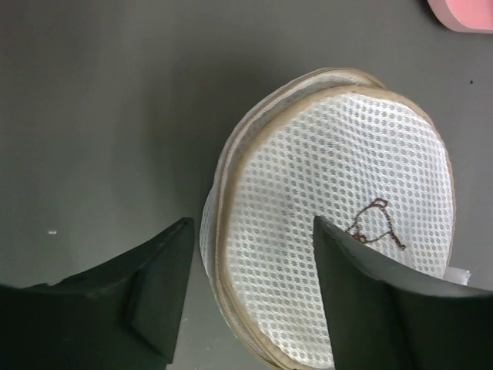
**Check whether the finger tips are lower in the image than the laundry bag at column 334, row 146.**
Yes.

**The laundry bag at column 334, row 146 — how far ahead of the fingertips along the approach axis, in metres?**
0.040 m.

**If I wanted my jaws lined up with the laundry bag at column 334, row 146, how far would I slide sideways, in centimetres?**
Right by 4.4 cm.

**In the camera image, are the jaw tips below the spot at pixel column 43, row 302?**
No.

